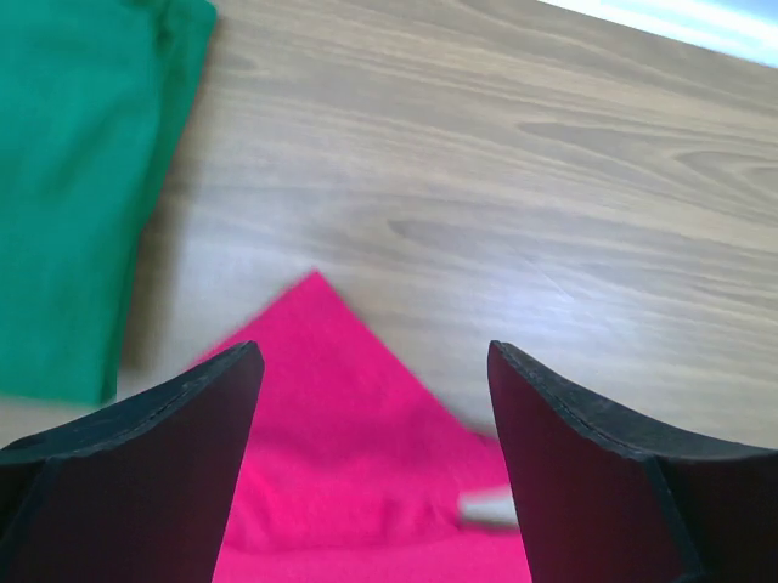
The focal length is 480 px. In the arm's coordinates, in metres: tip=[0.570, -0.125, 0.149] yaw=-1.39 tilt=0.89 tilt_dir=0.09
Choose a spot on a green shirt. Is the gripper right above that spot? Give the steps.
Green shirt: at (73, 184)
Going straight down, the gripper lands at: (356, 326)
Gap right in the picture ≈ -0.123 m
Gap up in the picture ≈ 0.065 m
Picture right, in the arm's axes = (cos(yaw), sin(yaw)) = (cos(-1.39), sin(-1.39)) = (0.180, -0.984)
Picture up, in the arm's axes = (-sin(yaw), cos(yaw)) = (0.984, 0.180)
Move = gap right × picture right + gap up × picture up = -0.123 × (0.180, -0.984) + 0.065 × (0.984, 0.180) = (0.042, 0.133) m
New position = tip + move = (0.570, -0.125) + (0.042, 0.133) = (0.612, 0.008) m
Distance to move = √(0.042² + 0.133²) = 0.139 m
Lined up (within 0.02 m)? 0.139 ≥ 0.02, so no
